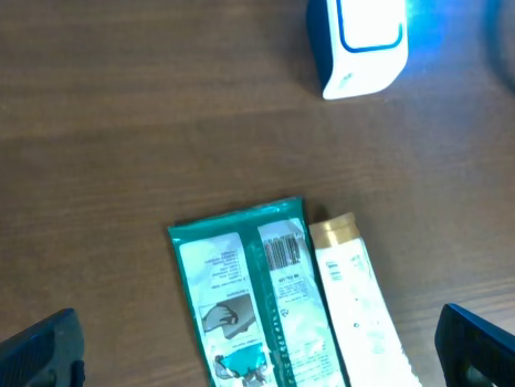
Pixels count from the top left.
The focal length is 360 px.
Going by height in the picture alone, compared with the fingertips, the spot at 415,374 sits lower.
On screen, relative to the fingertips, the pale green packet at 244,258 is higher.
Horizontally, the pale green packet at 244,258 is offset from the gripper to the left.
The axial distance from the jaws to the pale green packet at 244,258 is 9 inches.
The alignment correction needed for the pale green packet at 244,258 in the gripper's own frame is 1 inch to the left and 6 inches down.
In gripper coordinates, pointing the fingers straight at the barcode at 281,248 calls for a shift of 1 inch right and 5 inches down.
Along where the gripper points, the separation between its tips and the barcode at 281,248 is 10 inches.
